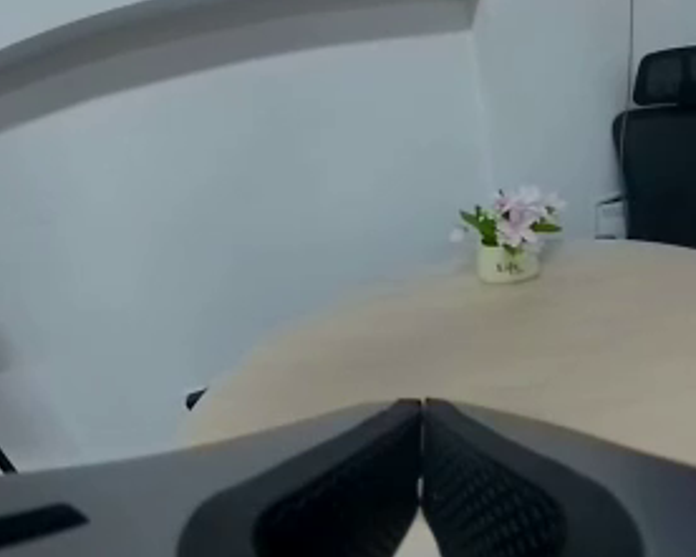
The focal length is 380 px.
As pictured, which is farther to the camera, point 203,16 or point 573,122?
point 573,122

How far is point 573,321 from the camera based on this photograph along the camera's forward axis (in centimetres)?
52.5

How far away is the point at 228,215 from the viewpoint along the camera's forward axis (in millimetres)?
1030

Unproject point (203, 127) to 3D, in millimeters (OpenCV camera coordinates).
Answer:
(-392, -384, 939)

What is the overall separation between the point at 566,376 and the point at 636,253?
16.38 inches

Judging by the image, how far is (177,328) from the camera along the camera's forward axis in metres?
1.11

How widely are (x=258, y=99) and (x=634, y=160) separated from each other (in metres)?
1.21

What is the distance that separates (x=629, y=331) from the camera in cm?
45.7

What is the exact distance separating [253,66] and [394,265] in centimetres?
70.6

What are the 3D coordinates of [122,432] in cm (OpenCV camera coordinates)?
(-75.3, 52.0, 119.8)

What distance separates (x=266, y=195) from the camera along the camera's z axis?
1030mm

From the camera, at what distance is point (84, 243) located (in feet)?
3.22

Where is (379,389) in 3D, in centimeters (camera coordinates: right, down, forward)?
(4.1, 15.4, 52.5)

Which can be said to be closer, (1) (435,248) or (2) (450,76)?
(2) (450,76)

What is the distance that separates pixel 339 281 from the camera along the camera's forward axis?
1.16 metres

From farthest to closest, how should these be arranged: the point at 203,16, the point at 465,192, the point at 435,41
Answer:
the point at 465,192, the point at 435,41, the point at 203,16

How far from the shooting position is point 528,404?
413mm

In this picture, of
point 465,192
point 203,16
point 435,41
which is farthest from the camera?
point 465,192

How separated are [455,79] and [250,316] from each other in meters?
0.94

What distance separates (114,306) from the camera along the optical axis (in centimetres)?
105.8

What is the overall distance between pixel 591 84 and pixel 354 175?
2.800ft

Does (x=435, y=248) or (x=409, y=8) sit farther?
(x=435, y=248)

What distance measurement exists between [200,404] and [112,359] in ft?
2.35
